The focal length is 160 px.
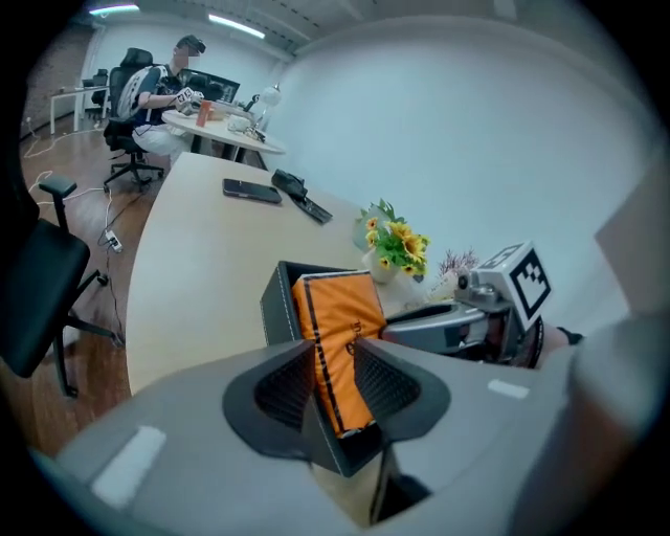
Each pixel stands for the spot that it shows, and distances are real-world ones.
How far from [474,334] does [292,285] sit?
0.203 metres

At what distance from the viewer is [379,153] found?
1.045 metres

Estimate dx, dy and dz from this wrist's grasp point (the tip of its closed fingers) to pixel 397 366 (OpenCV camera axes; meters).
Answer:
(0.024, -0.001, -0.041)

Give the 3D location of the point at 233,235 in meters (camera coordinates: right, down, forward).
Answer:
(-0.192, -0.058, 0.273)

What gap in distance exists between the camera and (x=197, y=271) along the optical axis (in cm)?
18.8

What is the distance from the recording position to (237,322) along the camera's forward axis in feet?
0.597

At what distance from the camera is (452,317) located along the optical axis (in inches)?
4.90

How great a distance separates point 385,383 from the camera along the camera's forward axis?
77 millimetres

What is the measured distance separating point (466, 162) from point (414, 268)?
2.876ft

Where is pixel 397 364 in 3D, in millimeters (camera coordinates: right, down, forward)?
(33, 52, 71)

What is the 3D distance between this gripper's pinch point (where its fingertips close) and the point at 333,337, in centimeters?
2.0

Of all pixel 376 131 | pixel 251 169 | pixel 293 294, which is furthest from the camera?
pixel 376 131

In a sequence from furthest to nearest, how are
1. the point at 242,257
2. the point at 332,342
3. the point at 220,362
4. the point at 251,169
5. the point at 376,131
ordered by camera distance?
1. the point at 376,131
2. the point at 251,169
3. the point at 242,257
4. the point at 332,342
5. the point at 220,362

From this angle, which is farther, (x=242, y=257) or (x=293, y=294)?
(x=242, y=257)

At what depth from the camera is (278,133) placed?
221.0 centimetres

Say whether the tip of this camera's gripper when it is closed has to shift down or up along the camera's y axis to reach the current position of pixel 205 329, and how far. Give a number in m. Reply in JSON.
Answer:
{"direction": "down", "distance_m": 0.024}

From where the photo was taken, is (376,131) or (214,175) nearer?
(214,175)

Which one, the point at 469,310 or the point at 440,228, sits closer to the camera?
the point at 469,310

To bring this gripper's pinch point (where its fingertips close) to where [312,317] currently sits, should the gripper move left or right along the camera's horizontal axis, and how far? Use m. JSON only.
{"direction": "left", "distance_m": 0.026}

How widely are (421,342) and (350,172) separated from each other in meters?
1.421

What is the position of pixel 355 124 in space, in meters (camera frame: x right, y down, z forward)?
(0.197, -1.302, 1.164)

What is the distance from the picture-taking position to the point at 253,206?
1.195ft

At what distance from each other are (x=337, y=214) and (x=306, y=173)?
4.455ft

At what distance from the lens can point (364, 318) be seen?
5.67 inches

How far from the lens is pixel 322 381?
0.109 metres

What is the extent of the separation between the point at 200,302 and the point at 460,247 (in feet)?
3.499

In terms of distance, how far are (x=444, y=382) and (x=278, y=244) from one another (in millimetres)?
340
